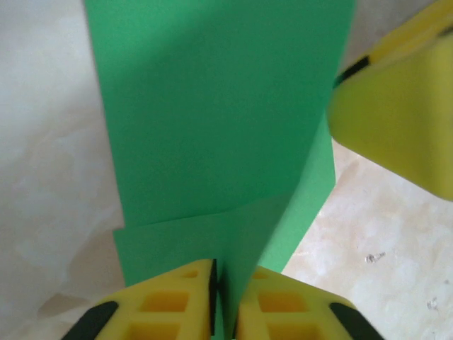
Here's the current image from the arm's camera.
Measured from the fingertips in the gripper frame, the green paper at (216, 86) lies 3 millimeters to the left, 54 millimeters up and 44 millimeters forward.
